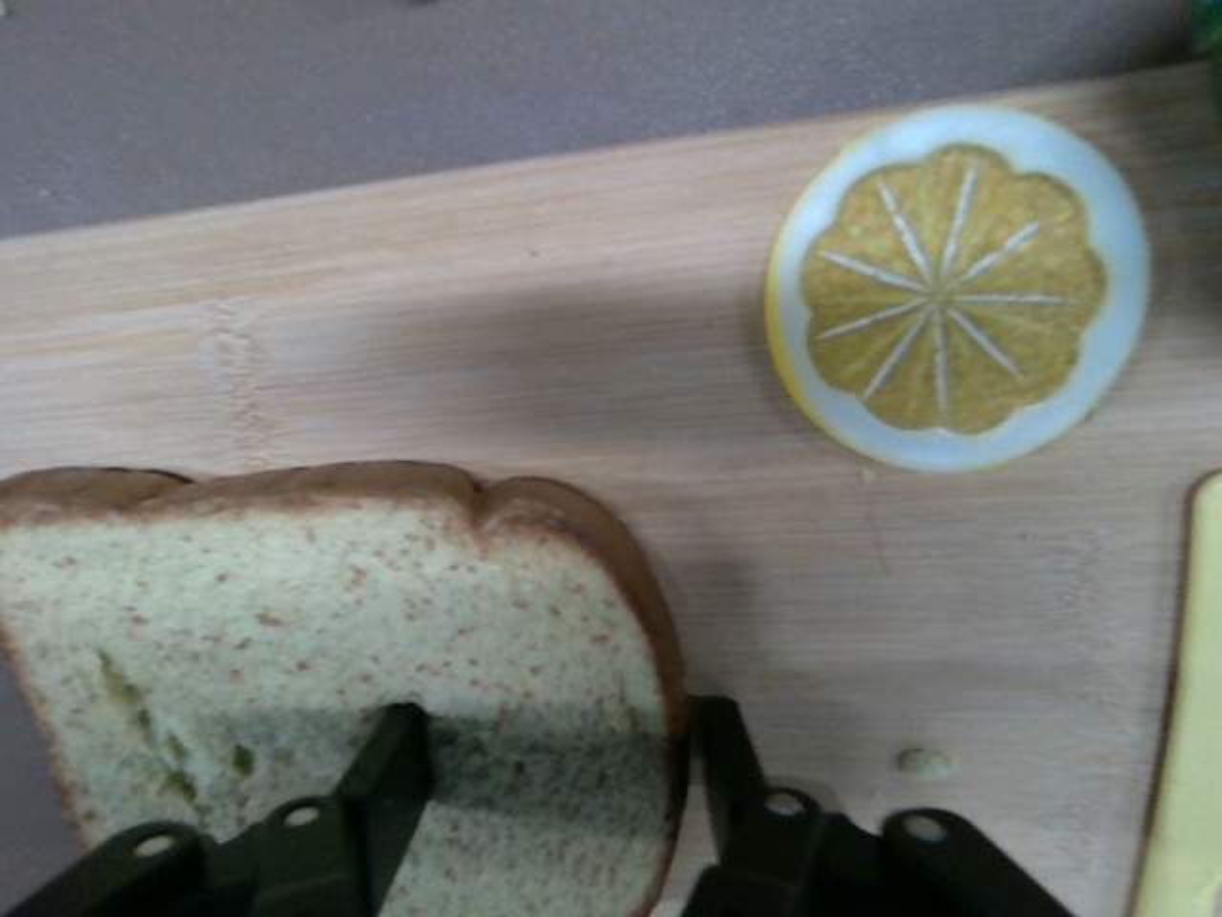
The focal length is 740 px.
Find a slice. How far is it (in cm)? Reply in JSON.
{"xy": [961, 268], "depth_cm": 12.0}
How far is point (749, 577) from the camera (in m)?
0.145
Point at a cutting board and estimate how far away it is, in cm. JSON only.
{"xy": [541, 316], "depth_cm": 13.7}
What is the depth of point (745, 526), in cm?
14.2
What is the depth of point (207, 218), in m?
0.144
